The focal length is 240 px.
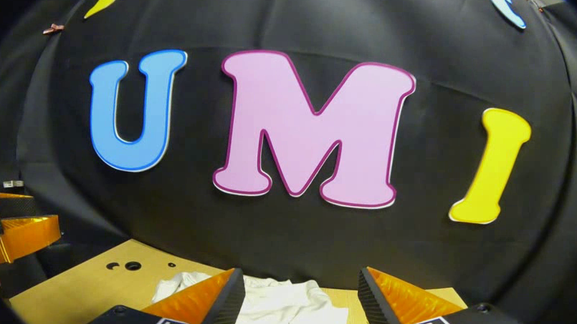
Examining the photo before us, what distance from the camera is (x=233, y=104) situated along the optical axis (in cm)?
41.3

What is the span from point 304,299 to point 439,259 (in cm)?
37.3

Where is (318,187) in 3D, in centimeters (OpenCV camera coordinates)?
(5.7, 5.5, 42.6)

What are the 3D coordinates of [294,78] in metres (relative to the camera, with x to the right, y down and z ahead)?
(0.009, -0.174, 0.395)

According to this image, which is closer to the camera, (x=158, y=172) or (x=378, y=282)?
(x=378, y=282)

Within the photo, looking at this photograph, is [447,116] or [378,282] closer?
[378,282]

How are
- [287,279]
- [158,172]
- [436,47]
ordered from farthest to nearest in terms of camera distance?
[287,279], [158,172], [436,47]

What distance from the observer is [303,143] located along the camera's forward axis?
407 millimetres

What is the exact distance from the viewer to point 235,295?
114 mm

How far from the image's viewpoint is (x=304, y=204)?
0.441m

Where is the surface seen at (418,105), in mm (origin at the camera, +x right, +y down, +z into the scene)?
(241, -124, 371)

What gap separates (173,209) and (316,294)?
0.433 metres

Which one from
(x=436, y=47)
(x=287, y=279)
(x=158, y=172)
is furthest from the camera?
(x=287, y=279)

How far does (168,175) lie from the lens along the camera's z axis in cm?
46.7

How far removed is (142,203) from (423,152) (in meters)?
0.682

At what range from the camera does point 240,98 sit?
0.411 m

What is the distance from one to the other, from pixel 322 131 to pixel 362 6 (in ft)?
1.064

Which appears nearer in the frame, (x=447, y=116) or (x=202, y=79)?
(x=447, y=116)

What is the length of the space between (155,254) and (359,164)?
693 mm

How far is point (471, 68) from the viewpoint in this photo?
33.4 cm

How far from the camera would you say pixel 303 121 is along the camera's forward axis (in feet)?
1.318

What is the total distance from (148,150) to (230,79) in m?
0.252

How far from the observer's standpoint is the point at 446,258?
0.452m
